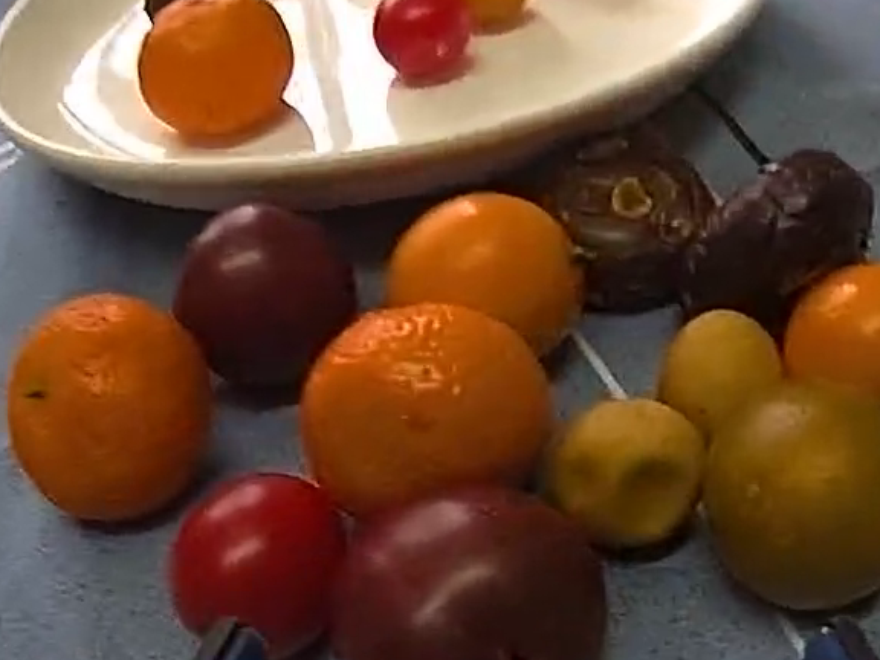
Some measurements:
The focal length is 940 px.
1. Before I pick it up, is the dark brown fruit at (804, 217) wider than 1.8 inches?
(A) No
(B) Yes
A
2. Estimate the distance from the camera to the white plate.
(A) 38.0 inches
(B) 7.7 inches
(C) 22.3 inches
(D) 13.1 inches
B
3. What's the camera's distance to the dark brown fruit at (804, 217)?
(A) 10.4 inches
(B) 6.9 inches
B
